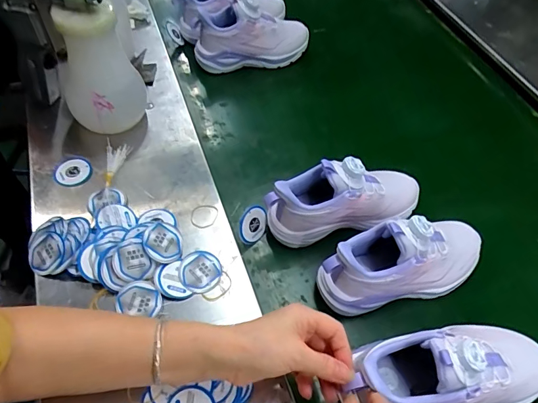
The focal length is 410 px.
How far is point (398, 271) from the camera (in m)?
0.438
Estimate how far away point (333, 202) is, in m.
0.486
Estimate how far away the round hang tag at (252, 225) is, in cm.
53.1
